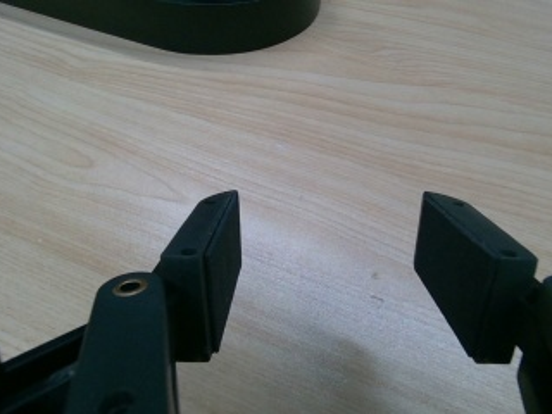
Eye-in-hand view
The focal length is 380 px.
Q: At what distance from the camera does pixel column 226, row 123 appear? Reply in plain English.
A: I'd estimate 19.3 cm.
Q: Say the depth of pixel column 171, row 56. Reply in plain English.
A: 22.8 cm or so.
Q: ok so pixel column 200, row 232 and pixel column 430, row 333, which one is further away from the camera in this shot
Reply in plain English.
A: Pixel column 430, row 333 is the farther one.
